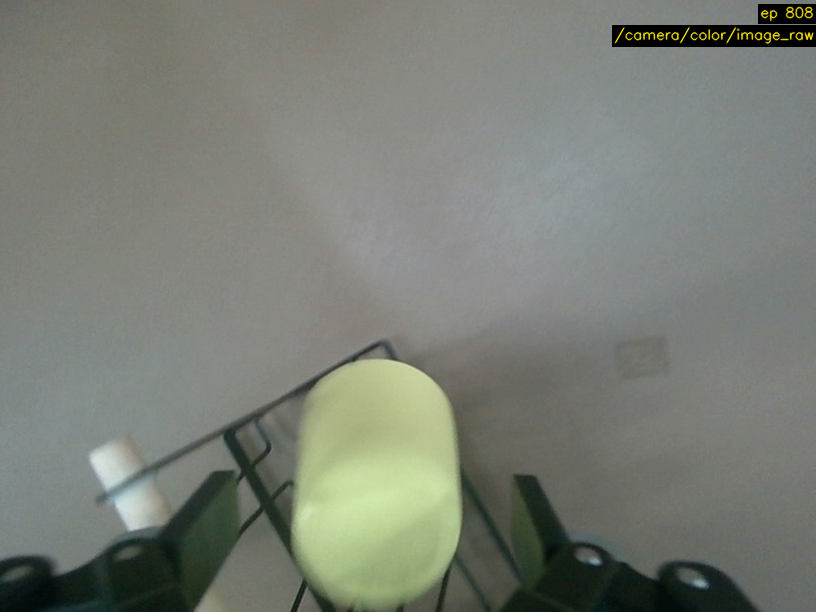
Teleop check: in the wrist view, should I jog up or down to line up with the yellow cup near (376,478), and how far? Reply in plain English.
From the hand camera's perspective, the yellow cup near (376,478) is offset from the gripper centerline by 0.002 meters up.

